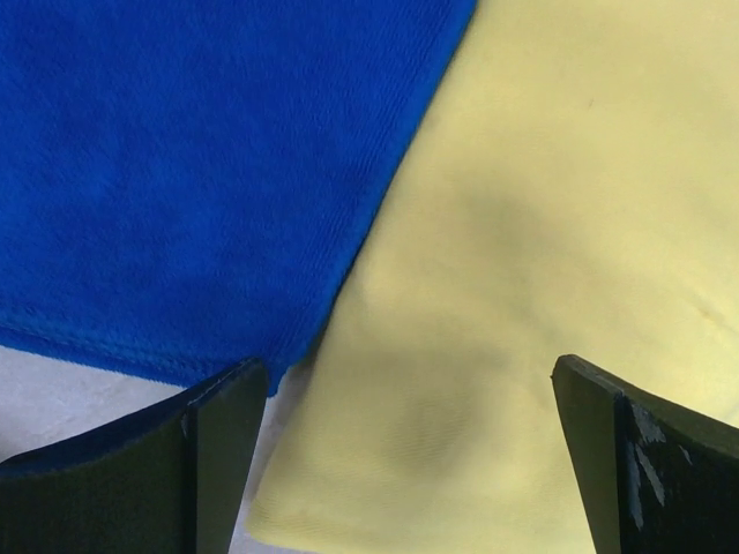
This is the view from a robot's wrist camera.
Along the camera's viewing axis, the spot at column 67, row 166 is thirteen centimetres out.
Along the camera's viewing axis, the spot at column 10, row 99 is twelve centimetres out.
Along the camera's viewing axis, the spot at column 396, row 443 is seventeen centimetres out.
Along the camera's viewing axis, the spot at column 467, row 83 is fourteen centimetres out.
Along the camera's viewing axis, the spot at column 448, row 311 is sixteen centimetres out.
